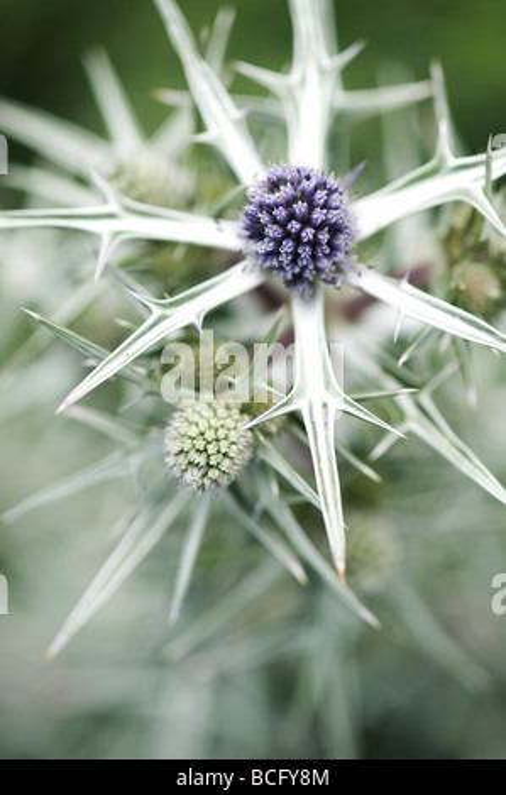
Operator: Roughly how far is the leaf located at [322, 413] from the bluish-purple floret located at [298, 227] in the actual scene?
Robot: 2.4 centimetres
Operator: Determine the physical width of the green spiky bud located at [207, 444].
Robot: 1.1 centimetres
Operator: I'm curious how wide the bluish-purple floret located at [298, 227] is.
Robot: 1.3 centimetres
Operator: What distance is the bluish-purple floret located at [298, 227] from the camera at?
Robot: 13.7 centimetres
